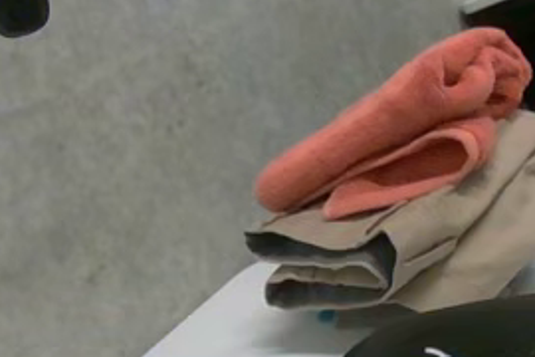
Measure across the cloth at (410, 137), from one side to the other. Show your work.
Real size ≈ 20.3 cm
Edges: (329, 196), (521, 57)
Size in pixels = sqrt((521 - 329)^2 + (196 - 57)^2) = 237 px
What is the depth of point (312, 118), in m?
1.246
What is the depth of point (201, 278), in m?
0.984
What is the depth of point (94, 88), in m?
0.911
